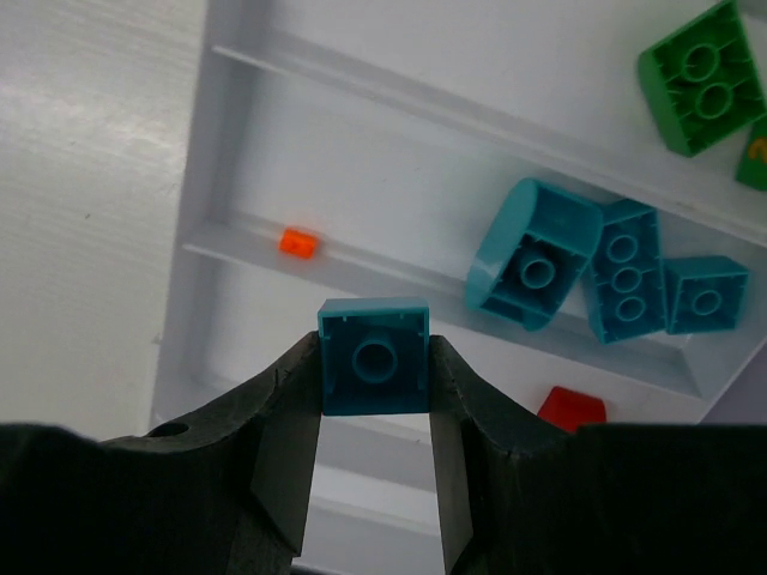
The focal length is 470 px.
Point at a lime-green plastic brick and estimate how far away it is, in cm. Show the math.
Location: (699, 80)
Endpoints: (682, 28), (726, 135)
Apparent size = √((726 − 682)² + (135 − 28)²) = 116 px
Real size ≈ 4.5 cm
Distance = focal length × real size / apparent size = 470 × 4.5 / 116 = 18.2 cm
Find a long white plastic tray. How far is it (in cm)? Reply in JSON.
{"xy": [374, 125], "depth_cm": 20.6}
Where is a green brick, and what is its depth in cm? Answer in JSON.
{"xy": [749, 168], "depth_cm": 20.2}
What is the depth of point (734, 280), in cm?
21.5
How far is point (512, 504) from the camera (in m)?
0.052
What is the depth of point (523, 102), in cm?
20.0
